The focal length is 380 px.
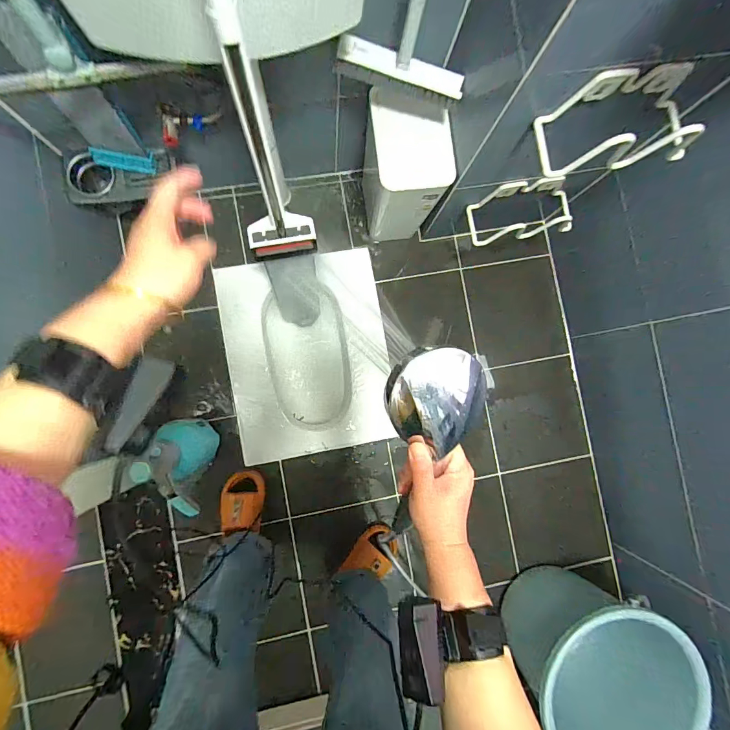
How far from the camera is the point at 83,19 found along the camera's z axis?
474mm

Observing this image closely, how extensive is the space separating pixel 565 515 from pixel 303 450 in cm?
79.1

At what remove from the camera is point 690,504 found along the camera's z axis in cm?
83.0

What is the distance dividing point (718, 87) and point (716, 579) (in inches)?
36.67

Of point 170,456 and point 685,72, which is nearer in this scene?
point 685,72

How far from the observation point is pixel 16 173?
25.21 inches

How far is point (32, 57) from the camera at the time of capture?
56.9 cm

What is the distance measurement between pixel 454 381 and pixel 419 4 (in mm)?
575

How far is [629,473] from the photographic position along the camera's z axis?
99.4 centimetres

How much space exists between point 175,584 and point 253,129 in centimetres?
105.0

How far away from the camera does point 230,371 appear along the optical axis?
1.053 m

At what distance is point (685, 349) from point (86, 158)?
1.294 metres

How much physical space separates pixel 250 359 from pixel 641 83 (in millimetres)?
960

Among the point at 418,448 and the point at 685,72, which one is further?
the point at 685,72

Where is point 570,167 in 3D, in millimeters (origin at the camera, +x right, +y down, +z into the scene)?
(326, -313, 611)

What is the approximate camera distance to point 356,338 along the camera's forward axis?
3.694 ft

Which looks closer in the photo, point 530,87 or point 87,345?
point 87,345

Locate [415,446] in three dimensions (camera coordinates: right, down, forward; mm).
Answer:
(44, 72, 340)

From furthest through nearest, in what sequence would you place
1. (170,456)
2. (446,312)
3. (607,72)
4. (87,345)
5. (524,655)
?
(446,312)
(524,655)
(170,456)
(607,72)
(87,345)

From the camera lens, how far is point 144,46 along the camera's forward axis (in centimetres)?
51.6

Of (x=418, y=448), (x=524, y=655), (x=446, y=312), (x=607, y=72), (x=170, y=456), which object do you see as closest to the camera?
(x=418, y=448)

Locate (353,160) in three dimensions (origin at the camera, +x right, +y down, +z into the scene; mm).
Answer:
(-31, -553, 1041)

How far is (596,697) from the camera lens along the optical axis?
88.6 cm
